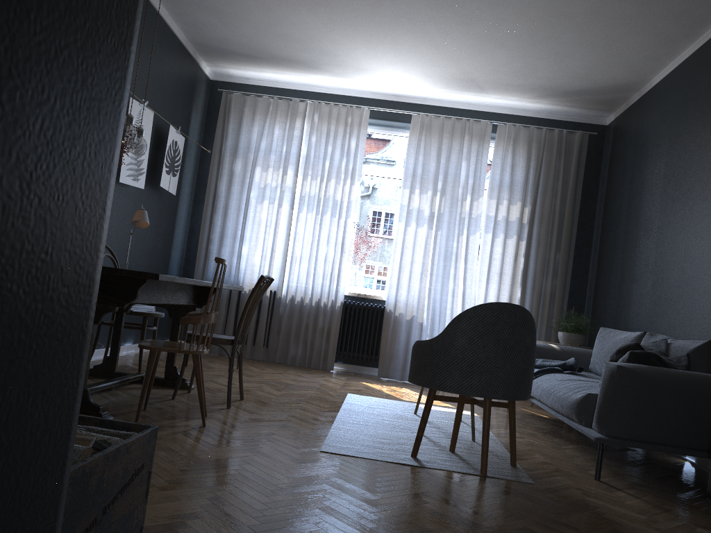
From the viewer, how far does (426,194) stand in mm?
6359

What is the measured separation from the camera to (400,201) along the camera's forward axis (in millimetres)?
6409

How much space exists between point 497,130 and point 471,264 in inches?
56.2

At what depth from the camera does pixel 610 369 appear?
10.1 feet

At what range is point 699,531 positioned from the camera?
8.00 feet

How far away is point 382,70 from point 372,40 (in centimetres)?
65

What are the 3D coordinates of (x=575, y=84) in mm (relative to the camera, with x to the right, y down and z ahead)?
(2035, -1774, 5684)

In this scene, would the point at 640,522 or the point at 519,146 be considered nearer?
the point at 640,522

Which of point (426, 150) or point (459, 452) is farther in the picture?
point (426, 150)

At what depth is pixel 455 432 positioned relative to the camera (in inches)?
128

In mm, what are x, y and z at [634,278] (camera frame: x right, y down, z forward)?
(2367, 20, 5227)

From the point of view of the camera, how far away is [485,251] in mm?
6312

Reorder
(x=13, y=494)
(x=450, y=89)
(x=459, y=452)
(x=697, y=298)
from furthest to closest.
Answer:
(x=450, y=89) > (x=697, y=298) > (x=459, y=452) > (x=13, y=494)

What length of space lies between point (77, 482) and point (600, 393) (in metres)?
2.64

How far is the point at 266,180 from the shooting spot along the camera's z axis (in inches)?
256

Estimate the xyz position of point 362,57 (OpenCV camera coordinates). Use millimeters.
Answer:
(61, -2040, 5729)

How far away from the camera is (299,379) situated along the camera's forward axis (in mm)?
5373

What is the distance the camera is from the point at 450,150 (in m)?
6.37

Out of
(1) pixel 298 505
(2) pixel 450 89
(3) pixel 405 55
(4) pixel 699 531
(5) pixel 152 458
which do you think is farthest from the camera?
(2) pixel 450 89

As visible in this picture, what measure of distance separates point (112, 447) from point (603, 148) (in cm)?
628

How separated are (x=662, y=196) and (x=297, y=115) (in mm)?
3633

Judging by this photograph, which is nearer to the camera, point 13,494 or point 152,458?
point 13,494

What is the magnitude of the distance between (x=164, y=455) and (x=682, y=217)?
3.91 meters
